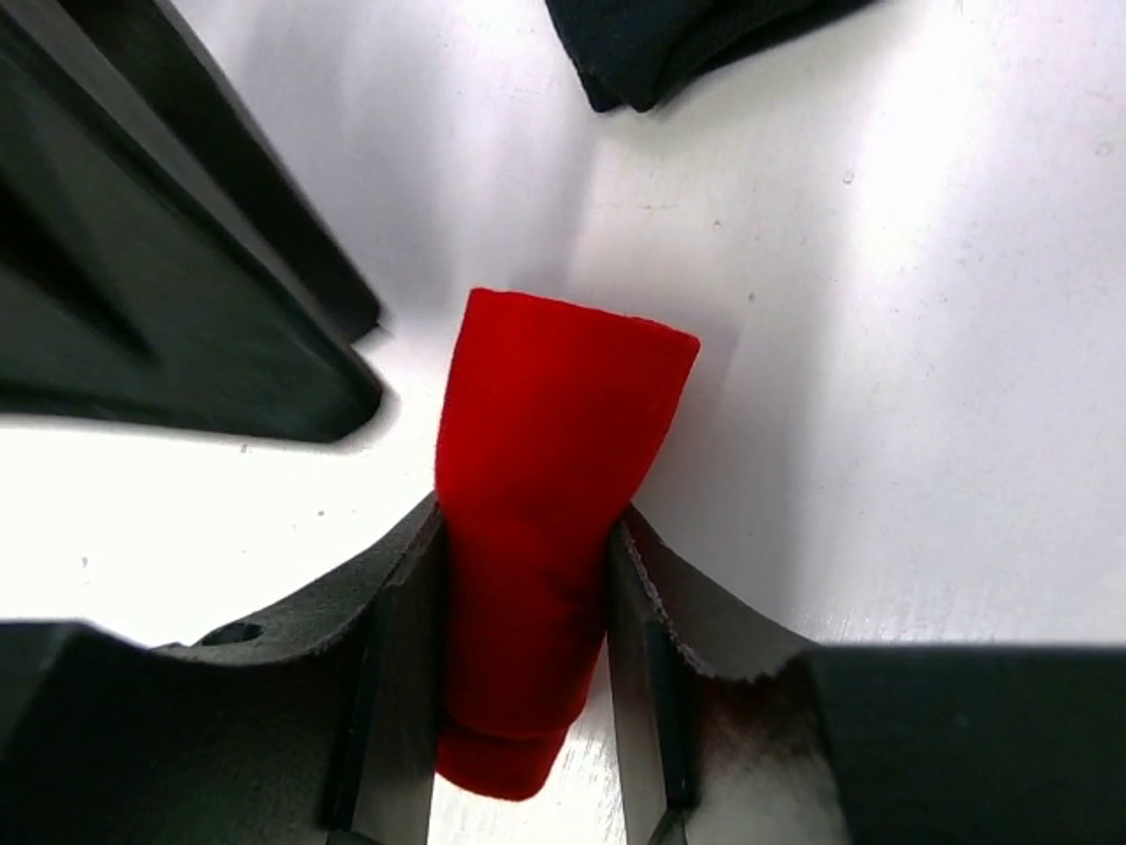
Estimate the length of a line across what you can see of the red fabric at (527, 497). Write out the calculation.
Real size ≈ 9.1 cm
Edges: (439, 770), (589, 308)
Size in the image = sqrt((589 - 439)^2 + (770 - 308)^2) = 486 px
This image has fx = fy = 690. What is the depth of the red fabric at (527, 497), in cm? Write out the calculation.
Distance from the camera = focal length * real size / size in the image = 690 * 9.1 / 486 = 12.9 cm
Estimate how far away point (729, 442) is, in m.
0.150
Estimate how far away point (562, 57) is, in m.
0.172
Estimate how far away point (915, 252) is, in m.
0.142
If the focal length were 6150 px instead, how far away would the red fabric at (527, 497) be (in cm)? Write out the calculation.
Distance from the camera = focal length * real size / size in the image = 6150 * 9.1 / 486 = 115.2 cm
